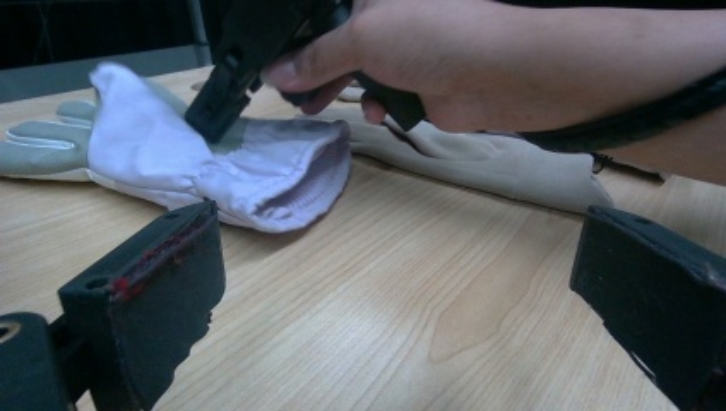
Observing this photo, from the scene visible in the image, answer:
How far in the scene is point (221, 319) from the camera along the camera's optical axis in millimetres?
159

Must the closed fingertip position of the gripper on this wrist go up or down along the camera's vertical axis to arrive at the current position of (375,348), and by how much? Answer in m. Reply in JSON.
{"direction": "down", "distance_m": 0.050}

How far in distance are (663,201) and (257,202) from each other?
0.262 m

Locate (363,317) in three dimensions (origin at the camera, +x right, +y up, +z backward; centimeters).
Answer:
(0.0, -4.9, -16.3)

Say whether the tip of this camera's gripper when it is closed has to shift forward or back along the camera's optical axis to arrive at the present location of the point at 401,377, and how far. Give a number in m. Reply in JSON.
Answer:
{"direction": "forward", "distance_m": 0.026}

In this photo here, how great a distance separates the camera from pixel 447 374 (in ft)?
0.465

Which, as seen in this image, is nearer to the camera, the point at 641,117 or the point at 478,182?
the point at 641,117

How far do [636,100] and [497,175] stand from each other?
4.49 inches

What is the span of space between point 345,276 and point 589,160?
8.39 inches

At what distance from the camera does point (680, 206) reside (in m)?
0.243

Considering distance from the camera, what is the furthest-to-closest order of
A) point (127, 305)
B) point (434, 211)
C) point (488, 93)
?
point (434, 211), point (488, 93), point (127, 305)

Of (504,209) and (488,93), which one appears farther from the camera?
(504,209)

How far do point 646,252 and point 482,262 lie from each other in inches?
4.96

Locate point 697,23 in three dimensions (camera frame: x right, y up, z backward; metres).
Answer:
(0.125, 0.068, -0.138)

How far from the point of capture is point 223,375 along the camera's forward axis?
5.43 inches

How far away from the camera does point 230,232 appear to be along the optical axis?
0.685 ft

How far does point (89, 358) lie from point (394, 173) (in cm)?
22.7

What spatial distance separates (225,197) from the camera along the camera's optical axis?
192mm

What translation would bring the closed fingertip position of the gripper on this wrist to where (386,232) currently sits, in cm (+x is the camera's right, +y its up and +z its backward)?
(0.4, -0.8, -10.0)

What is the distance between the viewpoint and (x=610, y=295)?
8.0cm

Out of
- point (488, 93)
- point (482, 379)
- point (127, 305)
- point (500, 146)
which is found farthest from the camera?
point (500, 146)

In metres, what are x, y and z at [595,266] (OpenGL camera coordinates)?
(0.052, -0.014, -0.083)

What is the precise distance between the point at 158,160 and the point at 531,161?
0.840ft

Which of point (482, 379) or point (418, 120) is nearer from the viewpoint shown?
point (482, 379)

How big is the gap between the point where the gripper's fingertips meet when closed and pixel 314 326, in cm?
6.9

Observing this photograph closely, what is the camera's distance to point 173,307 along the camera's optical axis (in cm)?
7.1

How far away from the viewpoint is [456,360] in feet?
0.480
